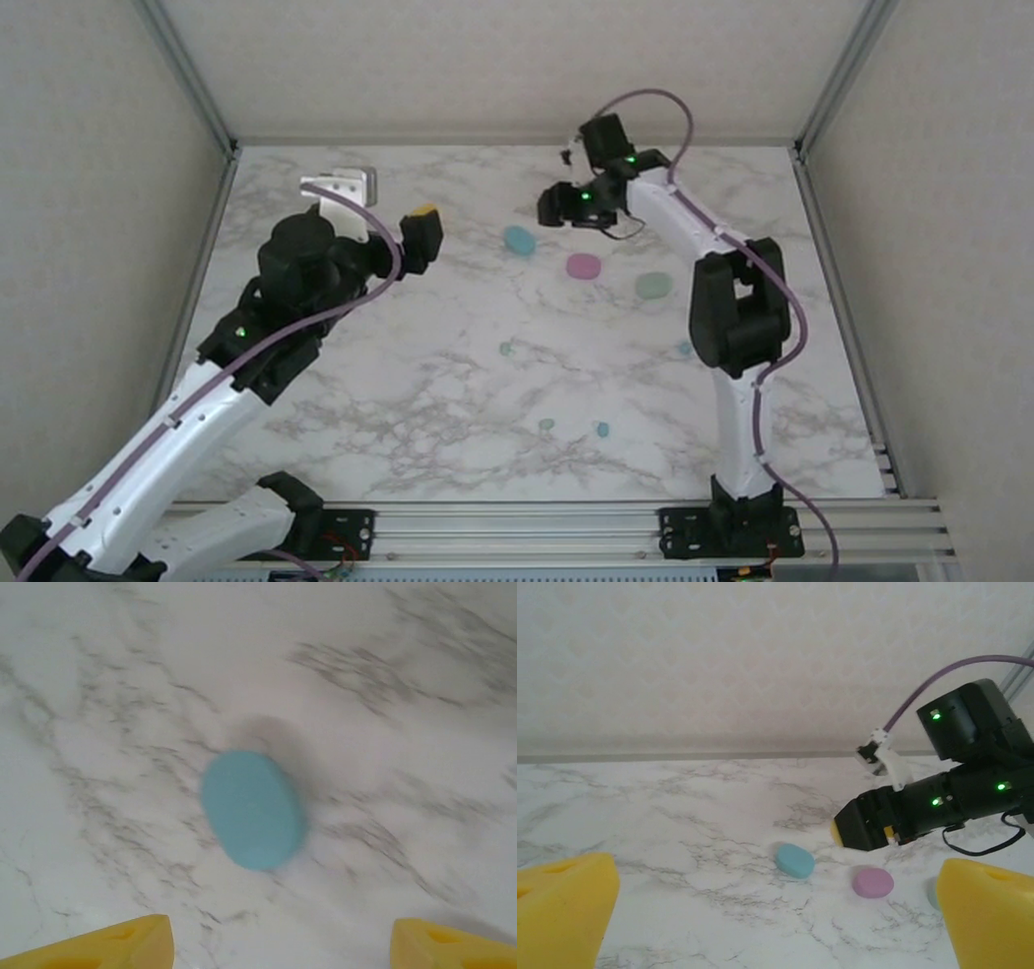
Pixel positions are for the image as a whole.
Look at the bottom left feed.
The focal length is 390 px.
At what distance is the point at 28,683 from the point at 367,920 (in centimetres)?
26.6

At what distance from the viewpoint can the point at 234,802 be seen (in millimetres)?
182

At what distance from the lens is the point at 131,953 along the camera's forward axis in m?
0.07

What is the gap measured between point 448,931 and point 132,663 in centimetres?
22.6

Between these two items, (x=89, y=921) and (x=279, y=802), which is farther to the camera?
(x=89, y=921)

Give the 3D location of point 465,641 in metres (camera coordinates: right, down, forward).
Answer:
(0.093, -0.060, 0.170)

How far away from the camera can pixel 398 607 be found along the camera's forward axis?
0.18 m

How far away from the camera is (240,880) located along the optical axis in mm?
205

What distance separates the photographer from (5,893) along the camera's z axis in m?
0.27

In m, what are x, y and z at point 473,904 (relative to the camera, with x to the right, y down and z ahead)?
(0.093, 0.056, 0.161)

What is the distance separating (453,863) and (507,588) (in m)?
0.12

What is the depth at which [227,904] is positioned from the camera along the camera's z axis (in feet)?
0.68

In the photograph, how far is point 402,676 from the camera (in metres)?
0.18

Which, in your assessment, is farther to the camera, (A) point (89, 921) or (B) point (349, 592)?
(A) point (89, 921)

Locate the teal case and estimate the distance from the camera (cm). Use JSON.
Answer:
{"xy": [252, 809], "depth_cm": 17.8}

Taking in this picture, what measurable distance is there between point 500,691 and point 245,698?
0.398ft

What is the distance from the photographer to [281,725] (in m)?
0.20

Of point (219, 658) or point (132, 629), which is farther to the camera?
point (132, 629)
